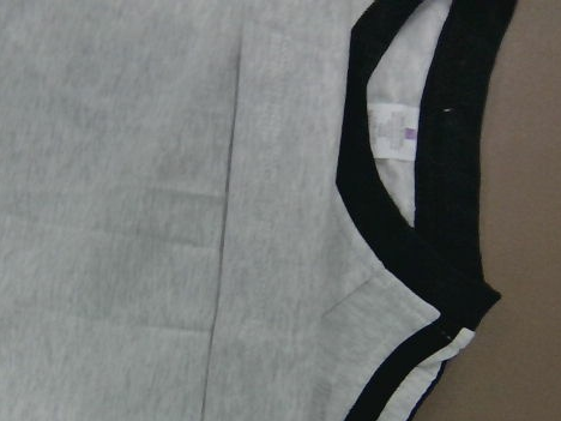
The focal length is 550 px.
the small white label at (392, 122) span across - 21 mm
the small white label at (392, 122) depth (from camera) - 251 mm
